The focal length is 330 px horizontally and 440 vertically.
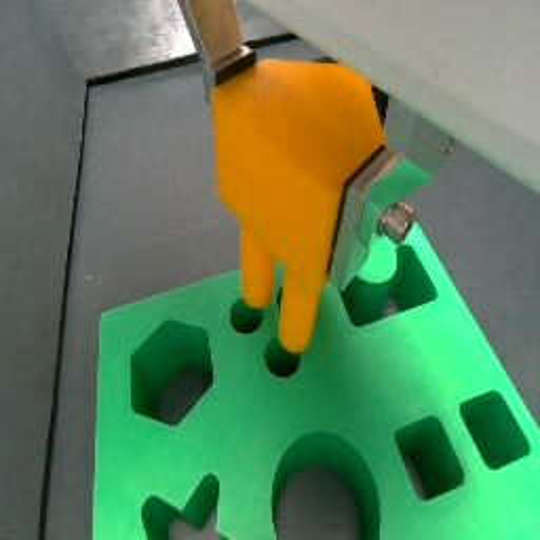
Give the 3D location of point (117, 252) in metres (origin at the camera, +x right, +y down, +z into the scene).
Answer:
(-0.138, -0.014, 0.310)

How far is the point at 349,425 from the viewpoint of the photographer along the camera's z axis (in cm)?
17.7

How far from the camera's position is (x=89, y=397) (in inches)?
9.57

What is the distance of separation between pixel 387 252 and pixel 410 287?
0.032m

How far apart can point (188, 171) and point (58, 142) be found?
14.4 cm

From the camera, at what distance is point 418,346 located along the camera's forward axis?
197 mm

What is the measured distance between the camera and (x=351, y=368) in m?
0.193

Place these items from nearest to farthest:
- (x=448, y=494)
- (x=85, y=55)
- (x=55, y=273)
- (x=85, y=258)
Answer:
(x=448, y=494), (x=55, y=273), (x=85, y=258), (x=85, y=55)

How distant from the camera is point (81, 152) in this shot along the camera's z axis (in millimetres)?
385

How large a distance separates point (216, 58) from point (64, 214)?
0.259 m

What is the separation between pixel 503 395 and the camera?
18.1 cm

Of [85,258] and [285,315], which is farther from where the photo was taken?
[85,258]

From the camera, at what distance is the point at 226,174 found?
145mm

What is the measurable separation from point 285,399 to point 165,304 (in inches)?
3.63

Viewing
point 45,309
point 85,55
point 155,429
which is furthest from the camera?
point 85,55

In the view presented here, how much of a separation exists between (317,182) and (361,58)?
0.041 meters

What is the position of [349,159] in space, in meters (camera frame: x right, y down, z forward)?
(0.031, -0.031, 0.120)

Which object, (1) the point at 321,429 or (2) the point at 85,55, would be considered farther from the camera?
(2) the point at 85,55

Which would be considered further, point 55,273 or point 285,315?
point 55,273

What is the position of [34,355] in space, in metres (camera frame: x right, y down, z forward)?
(-0.169, 0.046, 0.241)

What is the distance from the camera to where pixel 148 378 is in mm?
224

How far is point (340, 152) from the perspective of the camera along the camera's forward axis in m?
0.121

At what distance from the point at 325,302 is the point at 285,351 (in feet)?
0.115
